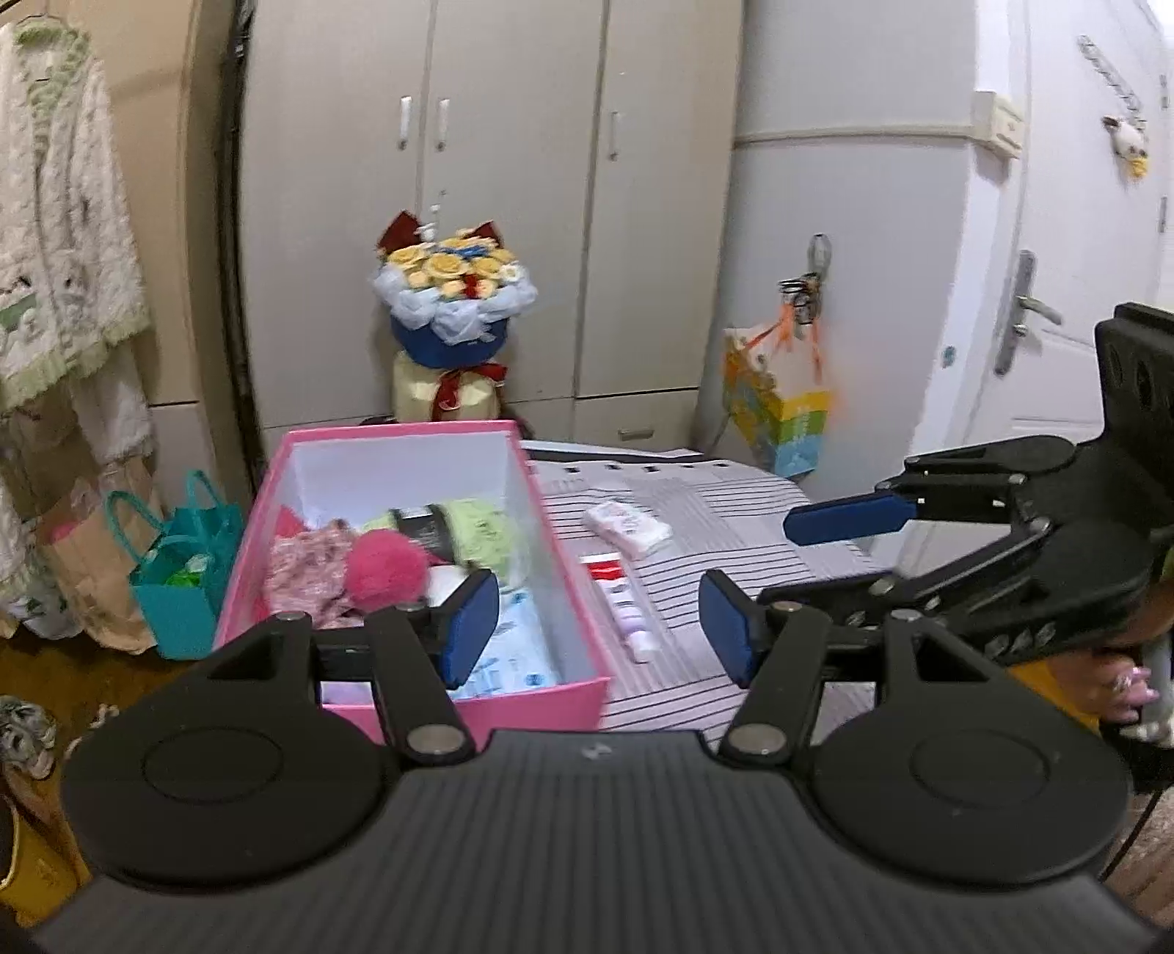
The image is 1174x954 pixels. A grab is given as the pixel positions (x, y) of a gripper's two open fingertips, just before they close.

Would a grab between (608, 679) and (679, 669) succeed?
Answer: No

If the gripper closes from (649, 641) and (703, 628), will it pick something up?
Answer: No

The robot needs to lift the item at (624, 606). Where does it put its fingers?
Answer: [[601, 622], [647, 615]]

